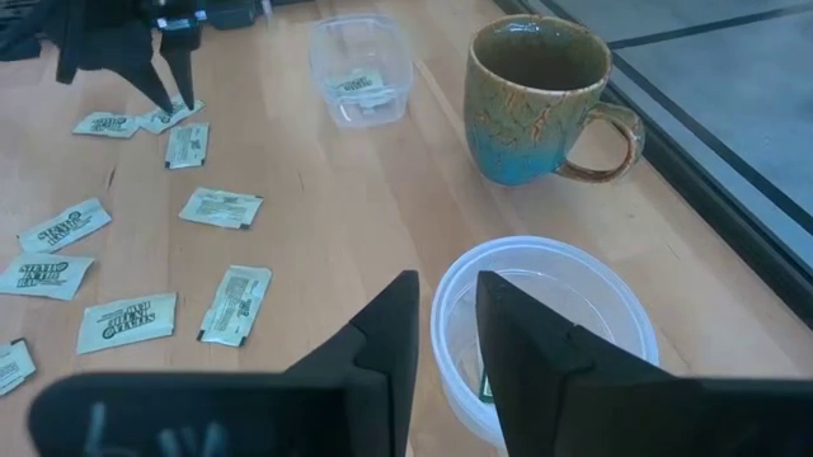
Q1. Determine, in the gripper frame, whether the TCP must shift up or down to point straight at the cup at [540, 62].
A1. Up

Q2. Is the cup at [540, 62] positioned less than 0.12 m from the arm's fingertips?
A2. No

